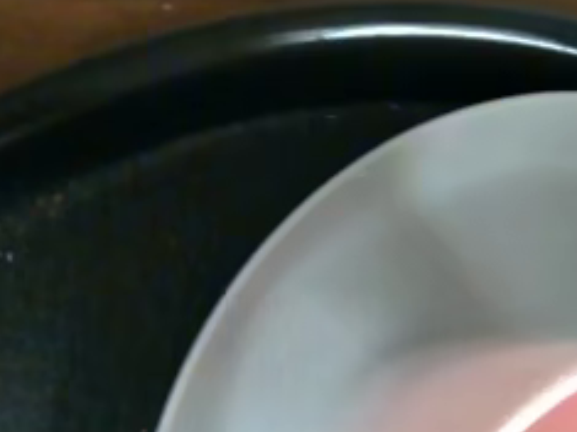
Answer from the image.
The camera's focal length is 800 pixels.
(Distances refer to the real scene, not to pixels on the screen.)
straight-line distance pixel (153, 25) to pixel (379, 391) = 9.1 centimetres
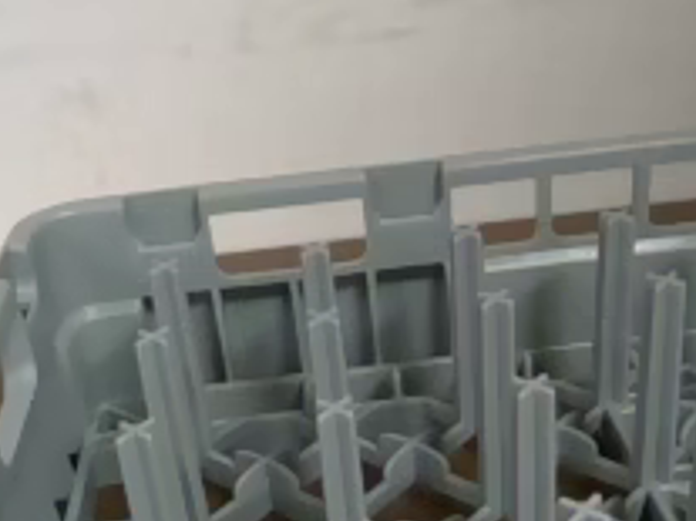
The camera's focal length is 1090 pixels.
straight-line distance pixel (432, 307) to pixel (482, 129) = 19.5 centimetres
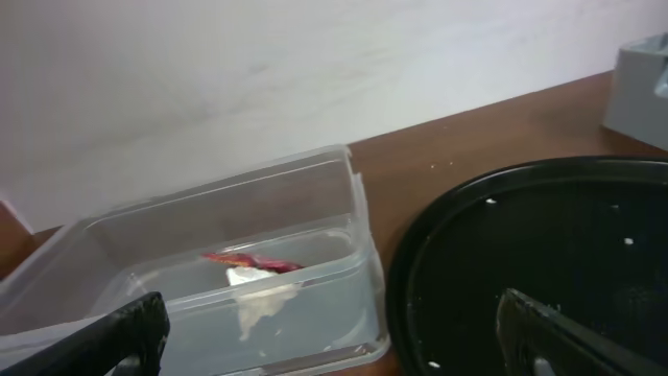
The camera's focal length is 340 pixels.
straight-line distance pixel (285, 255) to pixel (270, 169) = 10.1 centimetres
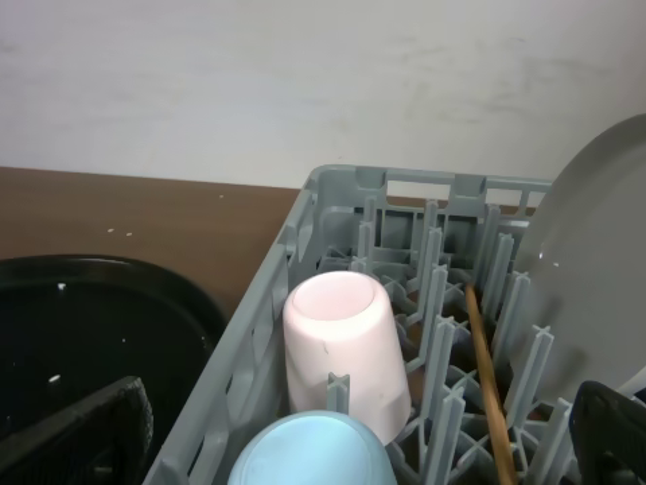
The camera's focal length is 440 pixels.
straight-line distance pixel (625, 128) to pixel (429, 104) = 30.9 centimetres
